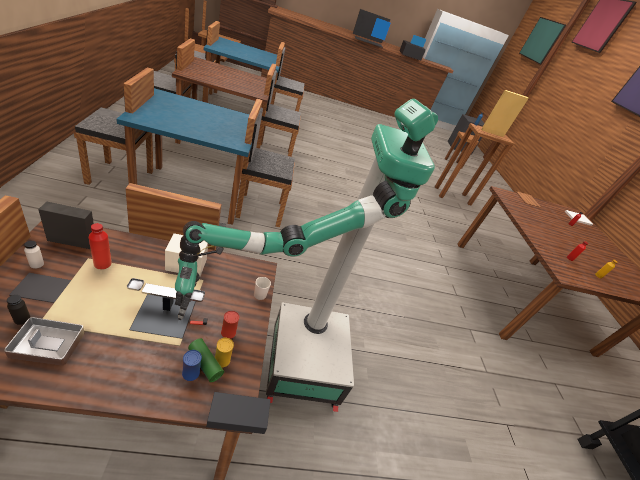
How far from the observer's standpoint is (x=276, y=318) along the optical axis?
7.730ft

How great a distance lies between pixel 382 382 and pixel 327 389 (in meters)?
0.55

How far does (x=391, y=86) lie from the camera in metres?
6.54

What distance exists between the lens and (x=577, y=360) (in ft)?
10.08

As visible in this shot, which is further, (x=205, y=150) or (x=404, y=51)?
(x=404, y=51)

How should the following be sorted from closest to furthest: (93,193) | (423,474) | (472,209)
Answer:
(423,474) → (93,193) → (472,209)

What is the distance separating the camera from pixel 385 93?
662.0 centimetres

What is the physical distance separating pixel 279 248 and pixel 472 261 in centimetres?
307.4

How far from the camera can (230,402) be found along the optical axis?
1.21 meters

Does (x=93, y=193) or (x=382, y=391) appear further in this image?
(x=93, y=193)

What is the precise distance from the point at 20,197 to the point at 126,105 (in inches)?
44.02

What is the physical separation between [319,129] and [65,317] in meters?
4.63

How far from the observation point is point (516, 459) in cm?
221.7

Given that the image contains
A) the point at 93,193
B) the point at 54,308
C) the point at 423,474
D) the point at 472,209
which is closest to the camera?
the point at 54,308

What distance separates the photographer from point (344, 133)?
218.10 inches

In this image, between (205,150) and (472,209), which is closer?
(205,150)

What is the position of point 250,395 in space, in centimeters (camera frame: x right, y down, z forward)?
(-25.8, 57.8, 129.3)

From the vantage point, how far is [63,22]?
3007 mm

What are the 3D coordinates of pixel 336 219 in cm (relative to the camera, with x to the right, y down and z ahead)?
(6.3, -7.8, 132.7)

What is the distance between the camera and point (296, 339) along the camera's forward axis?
2074mm

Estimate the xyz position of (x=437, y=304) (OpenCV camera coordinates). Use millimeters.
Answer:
(1051, 577, 3112)

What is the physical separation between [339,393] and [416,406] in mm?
634

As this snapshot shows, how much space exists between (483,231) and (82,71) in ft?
15.63
